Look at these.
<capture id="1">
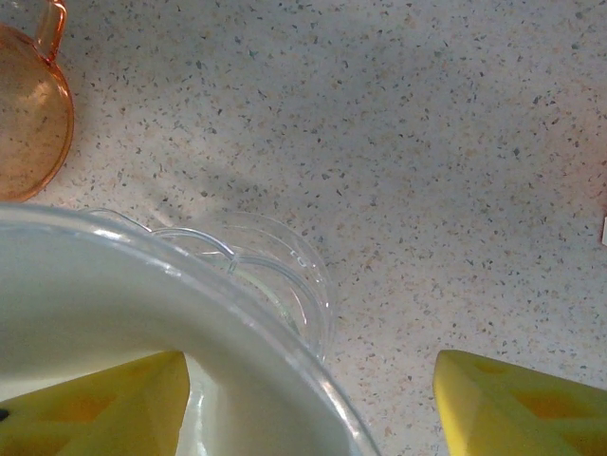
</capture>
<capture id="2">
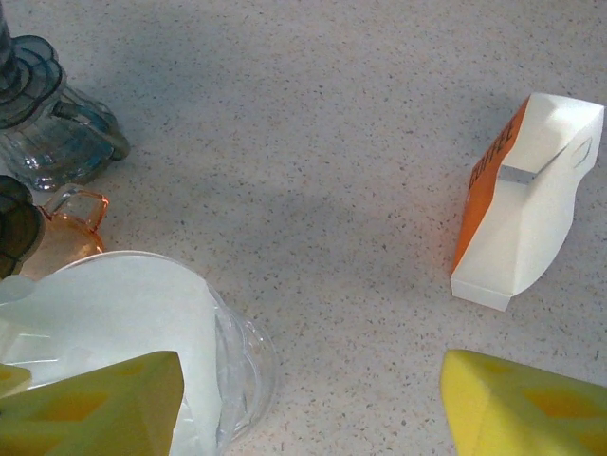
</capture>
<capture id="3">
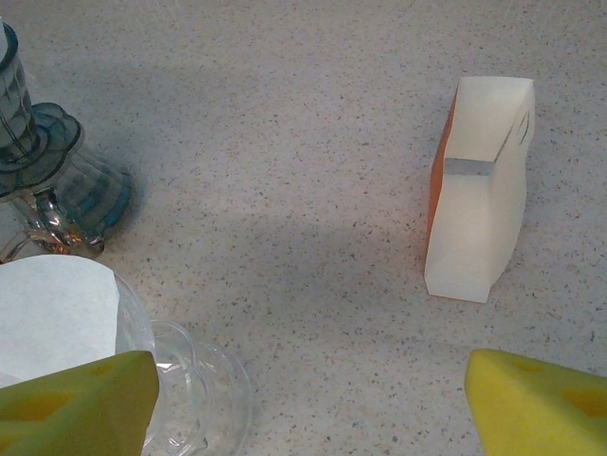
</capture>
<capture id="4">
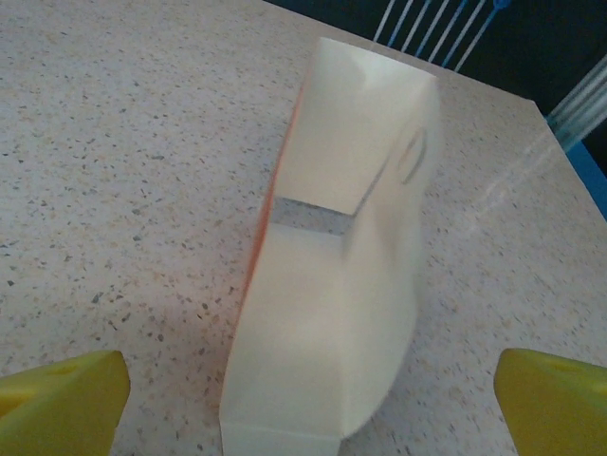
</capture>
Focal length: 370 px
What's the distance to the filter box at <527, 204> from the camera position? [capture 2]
Approx. 0.343 m
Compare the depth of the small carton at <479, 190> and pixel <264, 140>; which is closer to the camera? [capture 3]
The small carton at <479, 190>
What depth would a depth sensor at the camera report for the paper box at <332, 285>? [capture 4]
Approx. 0.207 m
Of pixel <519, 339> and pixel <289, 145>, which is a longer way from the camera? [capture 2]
Pixel <289, 145>
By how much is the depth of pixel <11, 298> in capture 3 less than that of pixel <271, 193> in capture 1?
0.070 m
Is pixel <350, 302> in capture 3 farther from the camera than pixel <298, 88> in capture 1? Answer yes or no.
Yes
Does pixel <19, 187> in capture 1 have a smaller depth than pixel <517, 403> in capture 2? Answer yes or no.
No
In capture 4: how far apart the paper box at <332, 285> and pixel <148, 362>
Approx. 0.100 m
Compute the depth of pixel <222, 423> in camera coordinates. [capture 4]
Approx. 0.149 m
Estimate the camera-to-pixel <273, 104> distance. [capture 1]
Approx. 0.214 m
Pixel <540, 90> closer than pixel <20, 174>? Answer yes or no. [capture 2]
No
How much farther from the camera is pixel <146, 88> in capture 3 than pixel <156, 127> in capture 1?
0.248 m
